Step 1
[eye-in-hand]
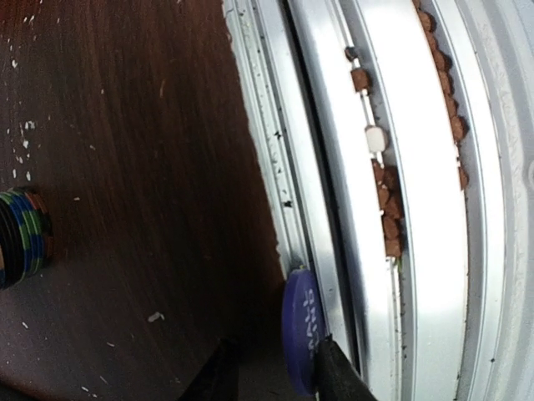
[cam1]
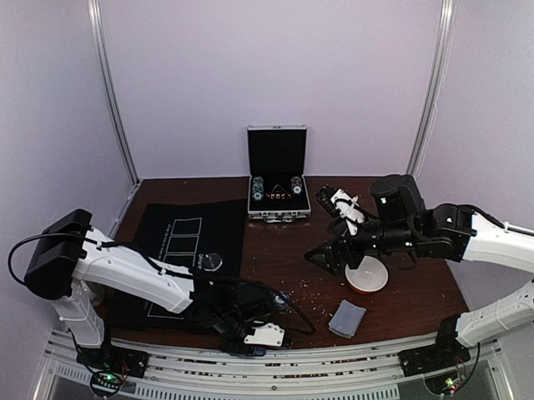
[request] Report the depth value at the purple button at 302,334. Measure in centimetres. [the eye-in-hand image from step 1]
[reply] 8.0
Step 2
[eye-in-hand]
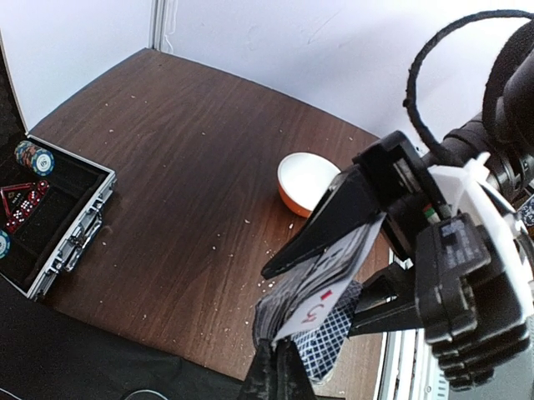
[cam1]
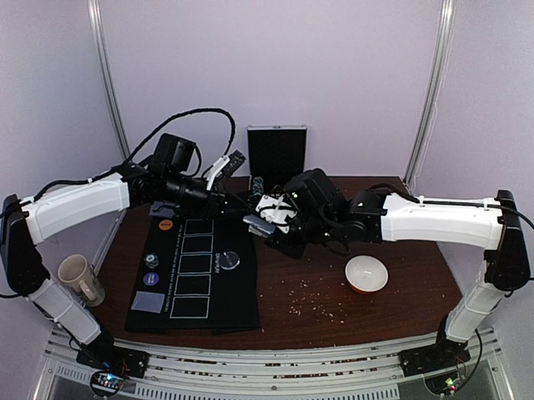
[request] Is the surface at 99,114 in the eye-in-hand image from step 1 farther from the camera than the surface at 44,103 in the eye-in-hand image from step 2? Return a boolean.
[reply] False
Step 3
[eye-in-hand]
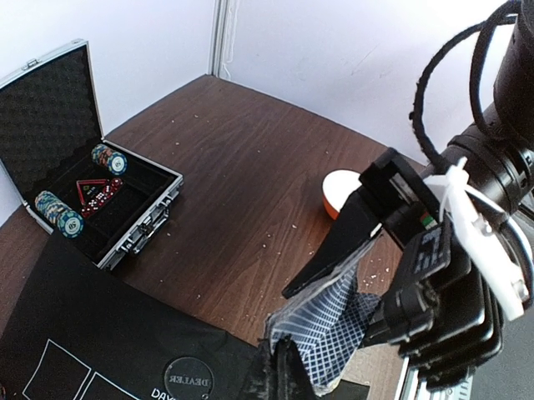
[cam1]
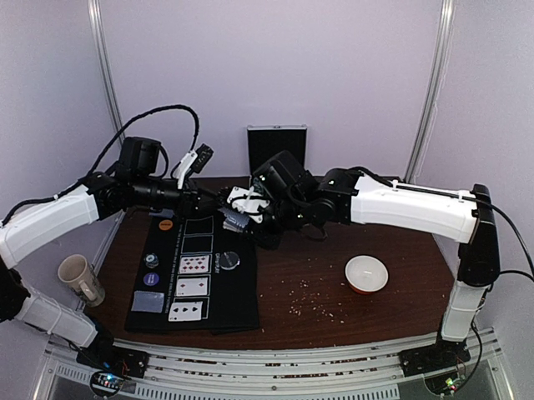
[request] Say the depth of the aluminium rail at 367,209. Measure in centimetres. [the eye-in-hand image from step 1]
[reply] 8.2
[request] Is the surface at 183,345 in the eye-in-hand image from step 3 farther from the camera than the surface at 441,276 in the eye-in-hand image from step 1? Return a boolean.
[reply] True
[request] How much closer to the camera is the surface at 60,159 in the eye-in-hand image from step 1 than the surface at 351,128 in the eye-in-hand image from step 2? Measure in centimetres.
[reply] 56.3
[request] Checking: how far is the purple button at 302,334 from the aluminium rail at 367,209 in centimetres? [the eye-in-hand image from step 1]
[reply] 4.3
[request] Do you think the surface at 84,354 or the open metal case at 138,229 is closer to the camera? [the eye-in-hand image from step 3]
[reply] surface at 84,354
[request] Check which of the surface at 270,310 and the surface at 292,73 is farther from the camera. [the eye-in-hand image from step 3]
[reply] surface at 292,73
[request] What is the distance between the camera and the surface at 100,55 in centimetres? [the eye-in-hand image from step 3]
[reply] 41.5
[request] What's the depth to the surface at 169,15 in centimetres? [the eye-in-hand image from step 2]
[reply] 60.7
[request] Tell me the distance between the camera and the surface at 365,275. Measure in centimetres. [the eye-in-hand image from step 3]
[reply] 43.5
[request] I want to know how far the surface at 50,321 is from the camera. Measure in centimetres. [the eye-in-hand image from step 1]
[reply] 10.3
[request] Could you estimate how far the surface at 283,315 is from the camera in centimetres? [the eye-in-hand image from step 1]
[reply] 8.0
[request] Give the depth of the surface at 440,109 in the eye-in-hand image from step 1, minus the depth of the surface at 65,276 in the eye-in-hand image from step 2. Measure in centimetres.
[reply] -20.5
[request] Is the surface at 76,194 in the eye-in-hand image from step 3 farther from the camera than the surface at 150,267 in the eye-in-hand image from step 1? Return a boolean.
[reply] True
